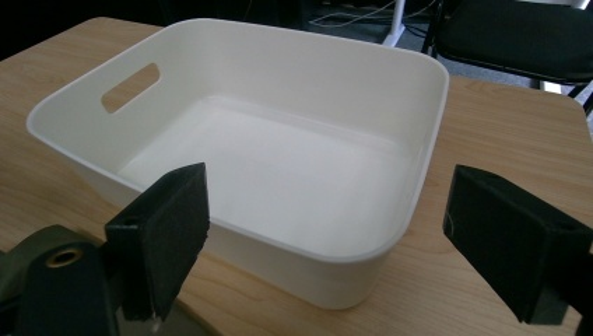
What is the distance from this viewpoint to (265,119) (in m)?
0.347

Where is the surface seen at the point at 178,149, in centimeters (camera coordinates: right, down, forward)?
(-12.5, -2.0, 32.2)

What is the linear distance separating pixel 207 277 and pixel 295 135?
0.166m

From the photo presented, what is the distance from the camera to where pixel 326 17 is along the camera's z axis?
1.946 metres

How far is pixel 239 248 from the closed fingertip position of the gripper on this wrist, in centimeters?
8.2

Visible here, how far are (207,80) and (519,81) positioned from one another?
4.906ft

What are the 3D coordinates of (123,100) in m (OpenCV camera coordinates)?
(-0.224, -0.088, 0.394)

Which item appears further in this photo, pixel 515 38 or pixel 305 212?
pixel 515 38

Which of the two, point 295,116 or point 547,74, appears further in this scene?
point 547,74

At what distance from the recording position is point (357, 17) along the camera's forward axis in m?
1.891

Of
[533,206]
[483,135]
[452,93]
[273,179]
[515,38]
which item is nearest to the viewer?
[533,206]

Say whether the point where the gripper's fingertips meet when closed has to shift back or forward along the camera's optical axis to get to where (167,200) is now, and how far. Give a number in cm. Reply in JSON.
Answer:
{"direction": "back", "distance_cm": 4.1}

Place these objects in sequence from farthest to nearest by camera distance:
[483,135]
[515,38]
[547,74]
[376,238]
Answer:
[515,38] > [547,74] > [483,135] > [376,238]

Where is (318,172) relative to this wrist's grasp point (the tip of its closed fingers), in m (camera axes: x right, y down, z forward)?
(0.012, -0.002, 0.176)

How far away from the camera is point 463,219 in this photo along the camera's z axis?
3.39 inches

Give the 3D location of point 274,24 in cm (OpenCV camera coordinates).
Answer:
(-10.8, -73.0, 154.7)

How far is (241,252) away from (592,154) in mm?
335

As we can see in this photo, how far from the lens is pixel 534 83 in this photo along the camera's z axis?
131.5cm

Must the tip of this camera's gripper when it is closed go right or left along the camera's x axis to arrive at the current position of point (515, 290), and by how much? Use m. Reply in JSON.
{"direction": "right", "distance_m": 0.042}

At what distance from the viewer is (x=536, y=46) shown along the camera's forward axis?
0.730 m

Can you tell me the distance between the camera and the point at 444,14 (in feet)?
2.879

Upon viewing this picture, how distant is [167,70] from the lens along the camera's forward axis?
31.8 centimetres

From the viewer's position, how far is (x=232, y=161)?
0.998ft

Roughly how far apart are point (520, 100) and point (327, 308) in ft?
1.067

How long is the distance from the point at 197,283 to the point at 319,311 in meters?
0.091

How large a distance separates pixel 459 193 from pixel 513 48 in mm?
861

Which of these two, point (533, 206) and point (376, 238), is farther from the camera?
point (376, 238)
